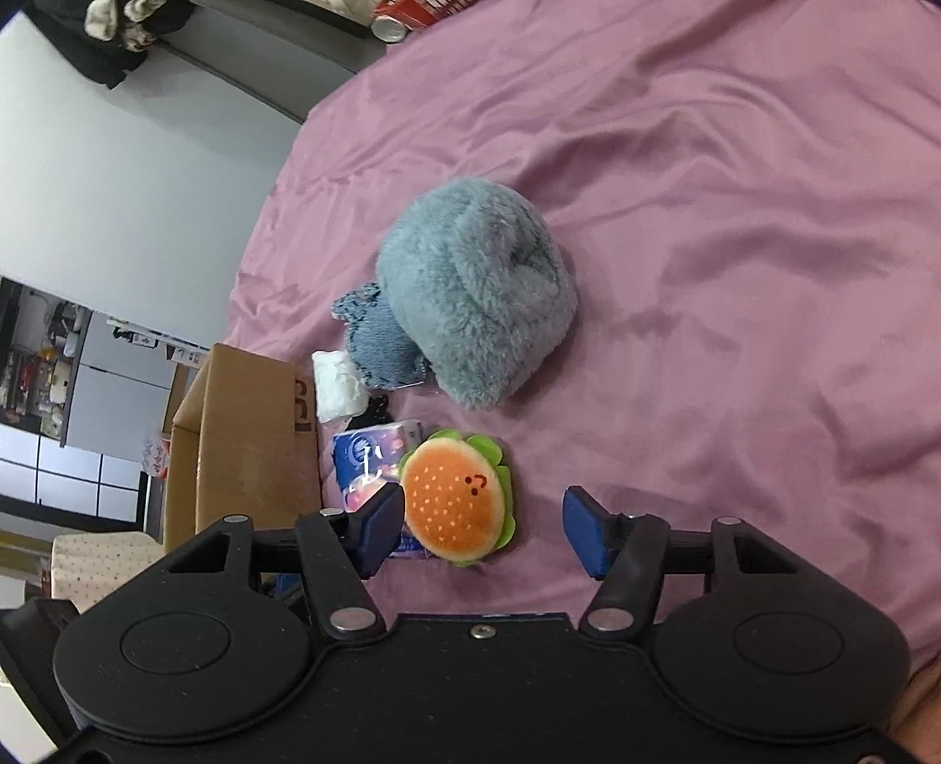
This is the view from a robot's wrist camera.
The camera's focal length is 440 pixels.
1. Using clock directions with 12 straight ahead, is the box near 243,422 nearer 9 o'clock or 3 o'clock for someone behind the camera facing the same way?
9 o'clock
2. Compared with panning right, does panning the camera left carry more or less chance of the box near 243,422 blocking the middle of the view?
more
